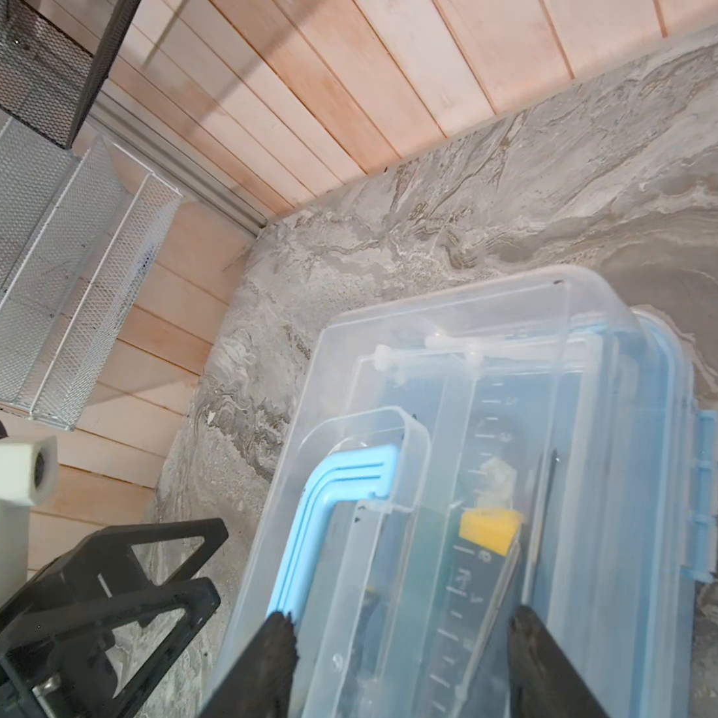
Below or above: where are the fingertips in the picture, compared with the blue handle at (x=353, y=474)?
below
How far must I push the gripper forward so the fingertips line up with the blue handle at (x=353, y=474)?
6.7 cm
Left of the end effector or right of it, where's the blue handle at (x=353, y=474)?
left
